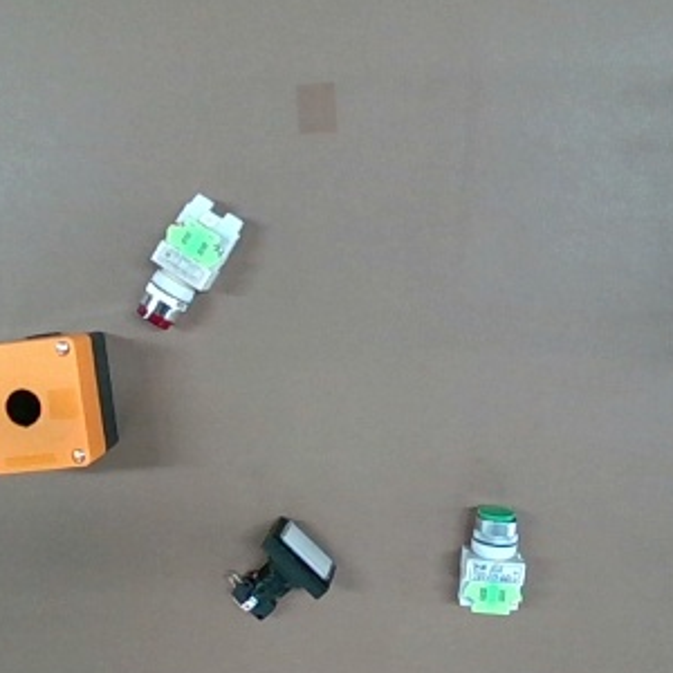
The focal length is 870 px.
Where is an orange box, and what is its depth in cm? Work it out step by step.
Location: (39, 409)
Edges: (29, 339), (46, 471)
Apparent size = √((46 − 29)² + (471 − 339)²) = 133 px
True size ≈ 7.8 cm
Distance = focal length × true size / apparent size = 870 × 7.8 / 133 = 51.0 cm
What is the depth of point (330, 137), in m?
0.54
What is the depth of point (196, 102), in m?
0.54
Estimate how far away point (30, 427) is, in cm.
51.4
